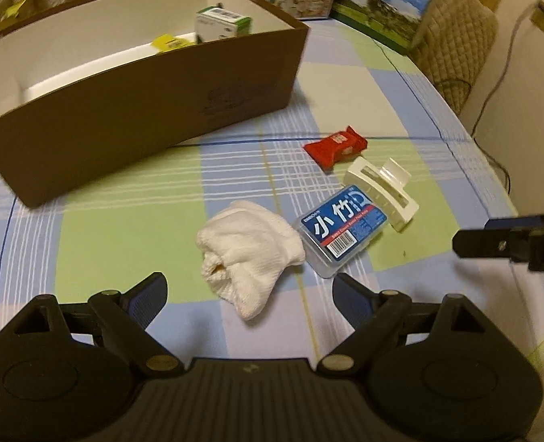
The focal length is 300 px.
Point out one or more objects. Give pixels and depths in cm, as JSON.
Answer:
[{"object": "brown cardboard box", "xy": [145, 109], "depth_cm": 24.3}, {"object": "yellow packet", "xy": [170, 43], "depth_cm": 37.2}]

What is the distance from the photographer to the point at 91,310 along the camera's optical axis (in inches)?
3.23

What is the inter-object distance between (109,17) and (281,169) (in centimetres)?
34.6

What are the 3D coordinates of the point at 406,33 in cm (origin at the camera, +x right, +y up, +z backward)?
(29.1, 38.3, -49.0)

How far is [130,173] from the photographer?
0.285m

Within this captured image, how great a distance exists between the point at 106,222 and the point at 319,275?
0.670 ft

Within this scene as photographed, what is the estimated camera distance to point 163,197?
0.279m

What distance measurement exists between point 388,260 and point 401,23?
50.9 cm

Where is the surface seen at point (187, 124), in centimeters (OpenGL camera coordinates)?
(-8.8, 10.0, -29.5)

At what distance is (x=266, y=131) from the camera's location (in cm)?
34.3

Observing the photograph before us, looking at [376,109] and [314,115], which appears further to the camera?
[376,109]

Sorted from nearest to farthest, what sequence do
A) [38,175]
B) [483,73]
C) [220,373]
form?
1. [220,373]
2. [38,175]
3. [483,73]

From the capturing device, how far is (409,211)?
11.34 inches

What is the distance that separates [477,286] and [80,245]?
16.62 inches

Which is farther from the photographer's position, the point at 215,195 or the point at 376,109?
the point at 376,109

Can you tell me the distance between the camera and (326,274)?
0.257m

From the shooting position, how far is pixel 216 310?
0.763 ft

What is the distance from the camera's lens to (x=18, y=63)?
270mm
